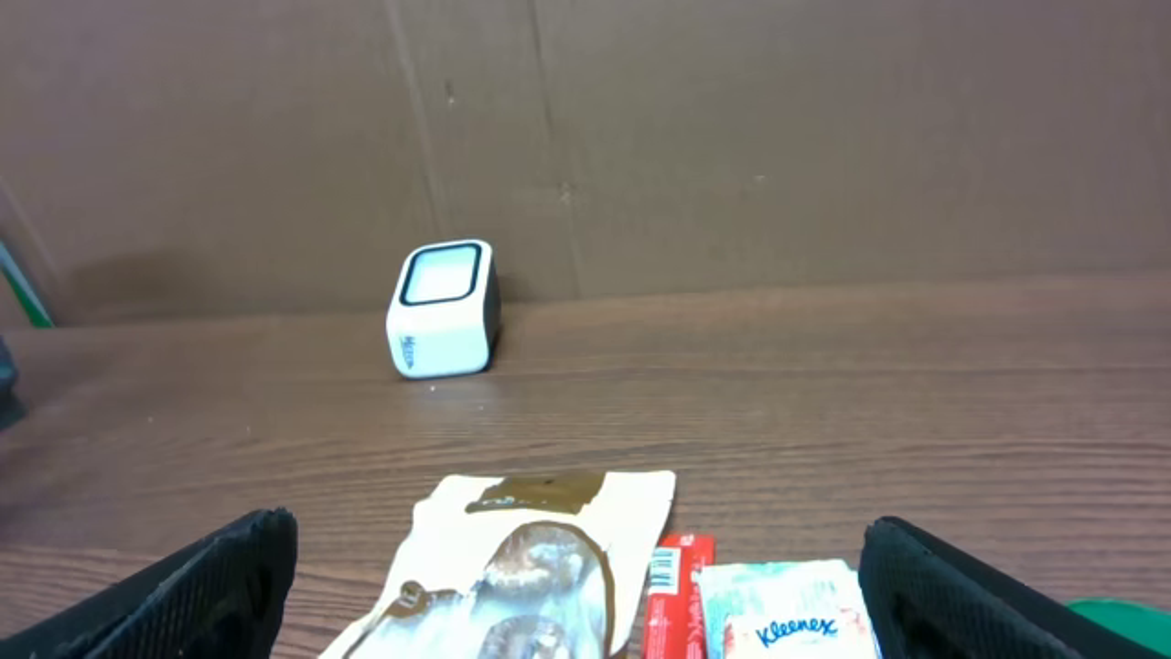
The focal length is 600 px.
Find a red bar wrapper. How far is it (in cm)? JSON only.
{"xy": [672, 632], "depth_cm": 26.8}
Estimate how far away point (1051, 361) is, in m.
0.425
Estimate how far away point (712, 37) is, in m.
0.523
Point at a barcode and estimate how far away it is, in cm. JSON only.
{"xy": [665, 559], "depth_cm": 30.7}
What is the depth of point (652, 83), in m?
0.550
